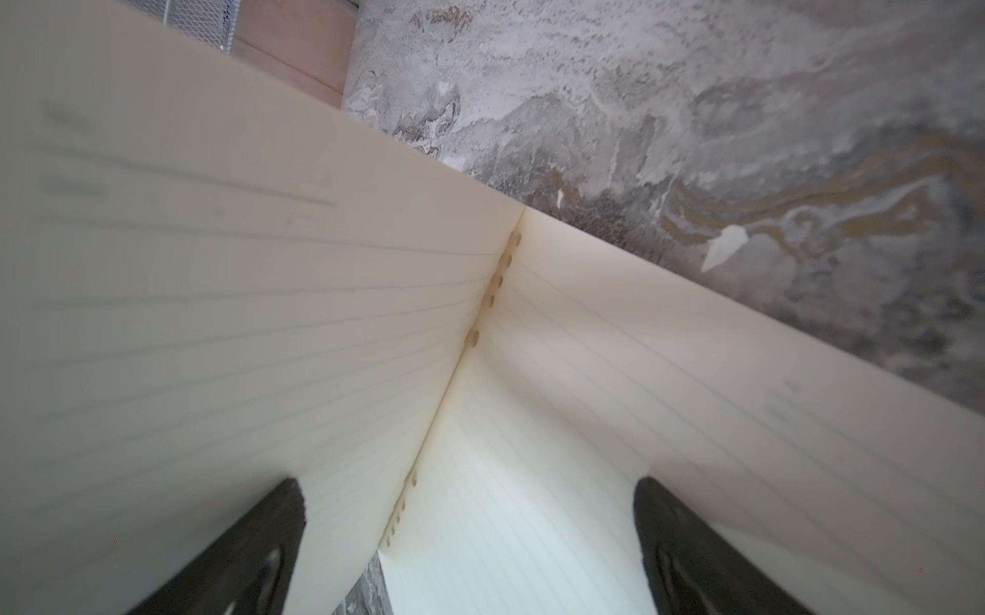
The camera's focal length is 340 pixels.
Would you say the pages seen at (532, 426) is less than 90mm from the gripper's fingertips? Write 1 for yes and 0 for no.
1
